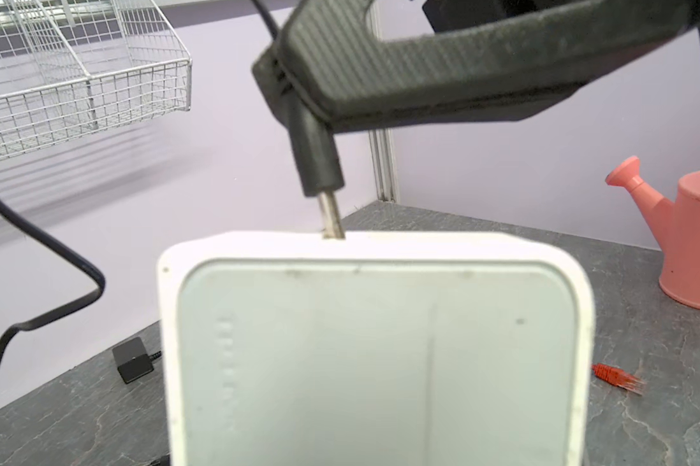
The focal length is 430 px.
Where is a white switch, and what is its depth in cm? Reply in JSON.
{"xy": [373, 430], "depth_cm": 6.8}
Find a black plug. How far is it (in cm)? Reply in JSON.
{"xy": [318, 165], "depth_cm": 8.2}
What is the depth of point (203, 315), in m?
0.066
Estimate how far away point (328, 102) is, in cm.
7.7
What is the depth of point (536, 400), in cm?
6.6
